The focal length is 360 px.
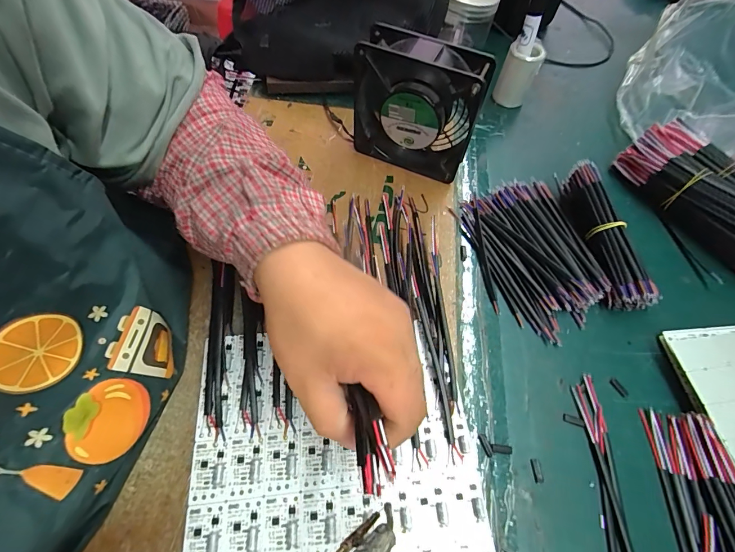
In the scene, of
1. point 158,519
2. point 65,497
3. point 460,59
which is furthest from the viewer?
point 460,59

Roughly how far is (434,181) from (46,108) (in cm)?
31.9

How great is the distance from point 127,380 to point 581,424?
33.7cm

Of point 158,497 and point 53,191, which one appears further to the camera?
point 158,497

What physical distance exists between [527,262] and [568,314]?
59mm

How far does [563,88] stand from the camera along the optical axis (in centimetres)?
48.7

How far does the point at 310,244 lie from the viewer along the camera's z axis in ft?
0.725

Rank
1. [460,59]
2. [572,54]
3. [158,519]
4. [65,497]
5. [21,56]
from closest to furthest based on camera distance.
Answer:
[21,56], [65,497], [158,519], [460,59], [572,54]

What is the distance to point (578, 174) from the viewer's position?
359 mm

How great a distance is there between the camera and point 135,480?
251mm

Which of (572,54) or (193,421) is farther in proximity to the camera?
(572,54)

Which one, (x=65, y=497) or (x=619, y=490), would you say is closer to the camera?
(x=65, y=497)

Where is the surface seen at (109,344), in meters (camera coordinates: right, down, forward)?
(-0.168, 0.044, 0.232)

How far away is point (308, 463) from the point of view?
25.9 cm

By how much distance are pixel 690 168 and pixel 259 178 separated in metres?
0.412

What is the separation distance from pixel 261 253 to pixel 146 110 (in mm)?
145

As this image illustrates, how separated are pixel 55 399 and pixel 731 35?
77.9cm

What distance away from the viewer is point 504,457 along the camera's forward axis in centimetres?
27.0

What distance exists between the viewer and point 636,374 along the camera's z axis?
303 millimetres

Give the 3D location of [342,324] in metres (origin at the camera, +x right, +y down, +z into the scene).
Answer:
(-0.013, 0.025, 0.181)

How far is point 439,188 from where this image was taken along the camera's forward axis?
388 mm

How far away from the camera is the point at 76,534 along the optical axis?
0.228 metres

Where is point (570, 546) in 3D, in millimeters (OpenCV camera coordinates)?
(140, 186, 245)
